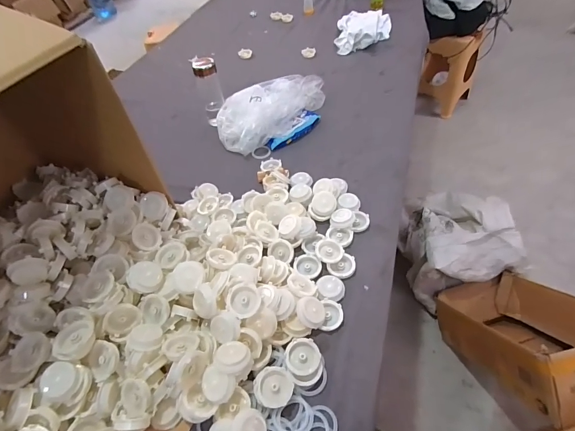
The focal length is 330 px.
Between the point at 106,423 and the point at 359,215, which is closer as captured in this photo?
the point at 106,423

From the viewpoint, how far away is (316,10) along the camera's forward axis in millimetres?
1795

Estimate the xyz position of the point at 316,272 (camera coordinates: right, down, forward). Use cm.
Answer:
(6.2, 11.9, 70.2)

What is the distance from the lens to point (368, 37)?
54.59 inches

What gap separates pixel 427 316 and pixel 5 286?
1319 millimetres

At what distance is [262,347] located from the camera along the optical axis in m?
0.581

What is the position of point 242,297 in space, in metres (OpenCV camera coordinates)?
(-0.080, 0.145, 0.593)

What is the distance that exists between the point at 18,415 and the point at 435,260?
109.8cm

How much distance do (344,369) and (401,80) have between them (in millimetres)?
1020

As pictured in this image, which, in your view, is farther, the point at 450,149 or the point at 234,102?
the point at 450,149

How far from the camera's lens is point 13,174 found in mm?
931

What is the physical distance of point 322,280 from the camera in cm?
68.4

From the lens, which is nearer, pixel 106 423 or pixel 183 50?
pixel 106 423

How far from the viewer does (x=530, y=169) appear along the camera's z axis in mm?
2103

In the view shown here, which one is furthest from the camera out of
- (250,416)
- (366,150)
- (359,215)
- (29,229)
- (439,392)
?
(439,392)

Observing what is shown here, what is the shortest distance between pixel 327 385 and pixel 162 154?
0.975 meters

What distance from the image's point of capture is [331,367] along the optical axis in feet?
1.903

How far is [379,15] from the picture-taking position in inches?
61.92

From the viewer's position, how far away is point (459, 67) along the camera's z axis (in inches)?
82.95

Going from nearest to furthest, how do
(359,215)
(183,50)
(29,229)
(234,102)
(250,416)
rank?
(250,416), (29,229), (359,215), (234,102), (183,50)

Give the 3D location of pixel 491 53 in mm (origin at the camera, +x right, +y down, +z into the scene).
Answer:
(1351, -1072, 2208)

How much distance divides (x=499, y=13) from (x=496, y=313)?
179.1cm

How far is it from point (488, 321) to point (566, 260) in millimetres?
639
